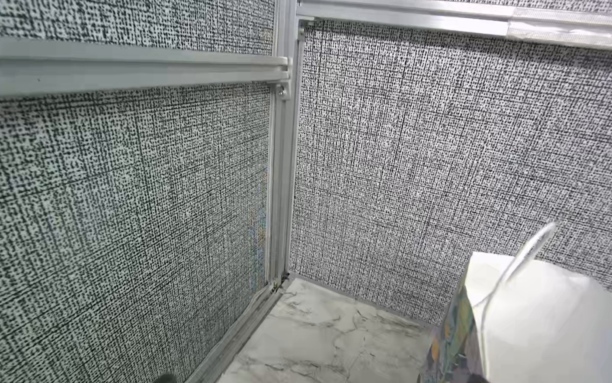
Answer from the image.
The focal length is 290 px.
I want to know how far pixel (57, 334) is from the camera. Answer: about 10.7in
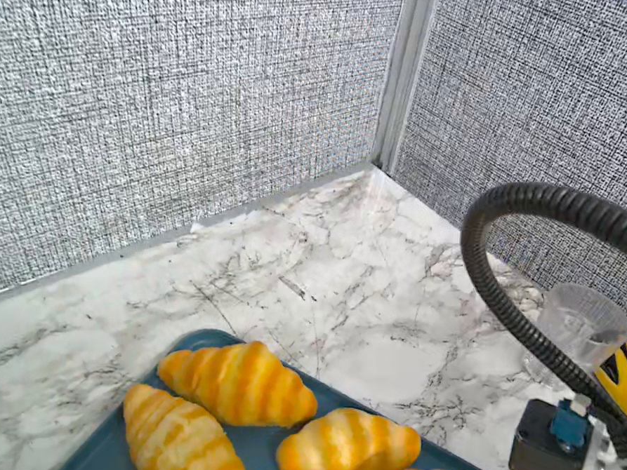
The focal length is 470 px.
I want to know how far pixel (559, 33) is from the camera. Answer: about 23.2in
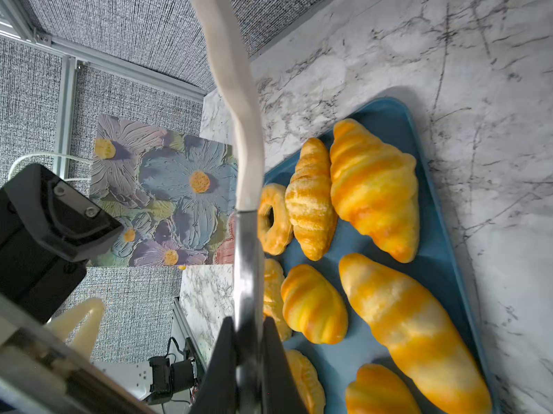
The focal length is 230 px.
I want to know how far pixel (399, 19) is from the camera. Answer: about 10.0in
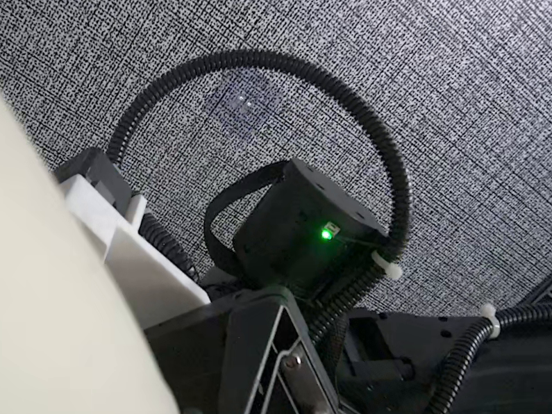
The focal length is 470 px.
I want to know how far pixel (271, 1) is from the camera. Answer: about 17.9in
